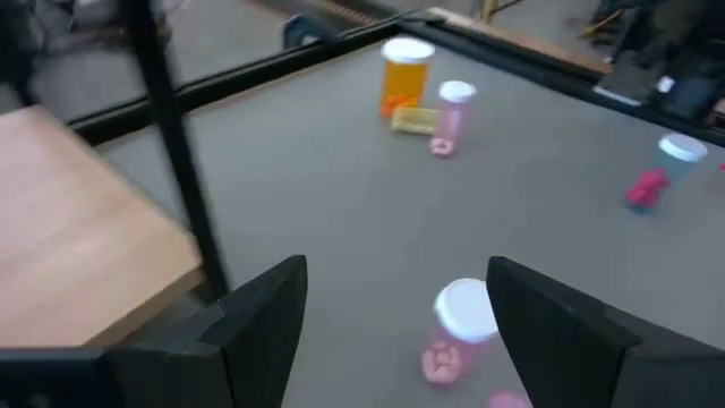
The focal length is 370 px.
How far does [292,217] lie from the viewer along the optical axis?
0.258 metres

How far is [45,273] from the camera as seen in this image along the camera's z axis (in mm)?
159

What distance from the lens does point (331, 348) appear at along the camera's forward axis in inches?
7.57

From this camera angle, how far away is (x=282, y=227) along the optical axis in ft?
0.823

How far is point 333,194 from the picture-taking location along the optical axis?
0.278 metres

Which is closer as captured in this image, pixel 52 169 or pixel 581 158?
pixel 52 169

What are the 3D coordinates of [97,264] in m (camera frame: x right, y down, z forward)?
(-0.121, 0.026, 0.164)

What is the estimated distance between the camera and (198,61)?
2.132 meters

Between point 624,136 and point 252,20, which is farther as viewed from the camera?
point 252,20

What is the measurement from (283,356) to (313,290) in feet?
0.436

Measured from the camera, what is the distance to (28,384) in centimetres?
3.6

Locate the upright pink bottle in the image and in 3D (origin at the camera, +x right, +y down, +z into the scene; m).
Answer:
(465, 312), at (0.039, 0.041, 0.145)

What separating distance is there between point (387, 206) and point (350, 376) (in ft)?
0.415

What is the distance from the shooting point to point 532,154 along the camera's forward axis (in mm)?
339

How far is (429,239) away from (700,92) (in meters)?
0.347

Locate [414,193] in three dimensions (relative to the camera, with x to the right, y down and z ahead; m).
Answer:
(0.038, -0.011, 0.286)

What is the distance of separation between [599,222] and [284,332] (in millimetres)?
278

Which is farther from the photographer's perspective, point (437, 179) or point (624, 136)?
point (624, 136)
